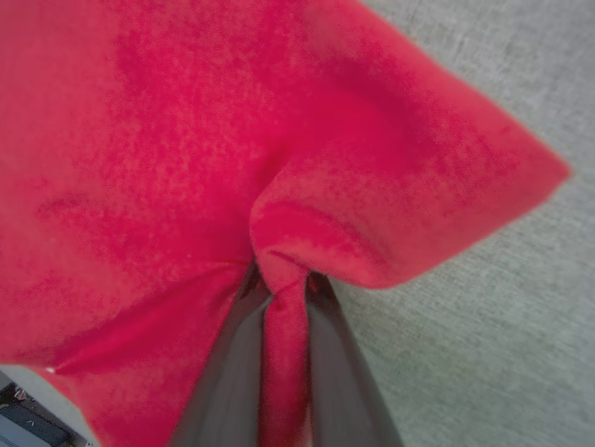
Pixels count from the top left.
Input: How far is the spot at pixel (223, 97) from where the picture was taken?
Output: 9.6 cm.
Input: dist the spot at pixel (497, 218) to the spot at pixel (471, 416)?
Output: 6.3 cm.
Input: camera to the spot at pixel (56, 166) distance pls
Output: 10.9 cm.
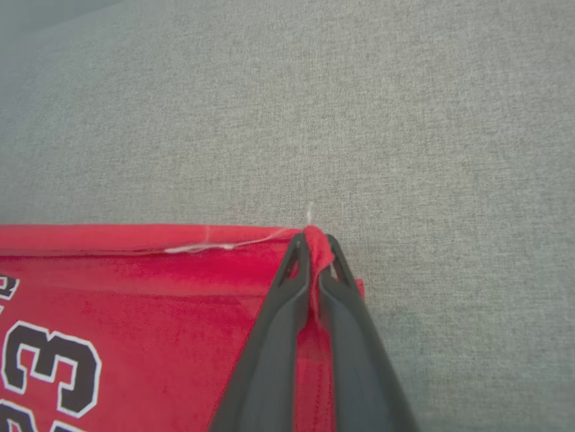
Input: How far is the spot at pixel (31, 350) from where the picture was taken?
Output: 18.4 cm.
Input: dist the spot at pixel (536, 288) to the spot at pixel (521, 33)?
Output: 14.5 cm.
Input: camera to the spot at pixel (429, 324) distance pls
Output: 13.1 cm.
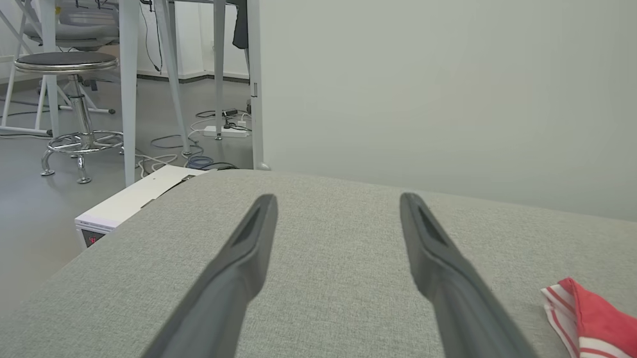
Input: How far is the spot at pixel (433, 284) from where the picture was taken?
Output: 7.7 cm.
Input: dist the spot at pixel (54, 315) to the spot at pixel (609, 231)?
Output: 67.1 cm.
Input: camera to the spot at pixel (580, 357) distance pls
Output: 22.6 cm.
